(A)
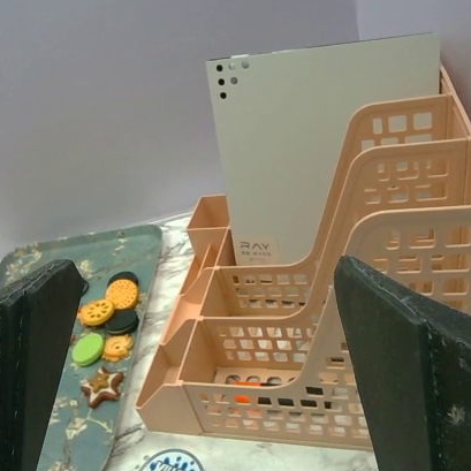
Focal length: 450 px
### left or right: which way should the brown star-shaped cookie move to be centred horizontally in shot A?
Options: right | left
right

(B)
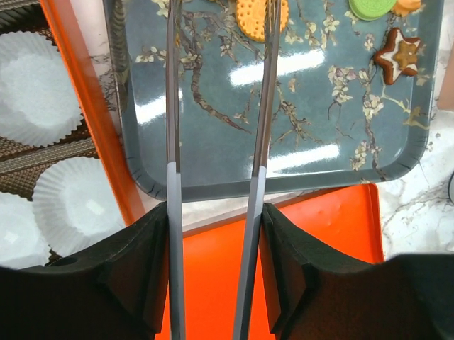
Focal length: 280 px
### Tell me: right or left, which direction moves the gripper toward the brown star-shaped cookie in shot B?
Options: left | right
right

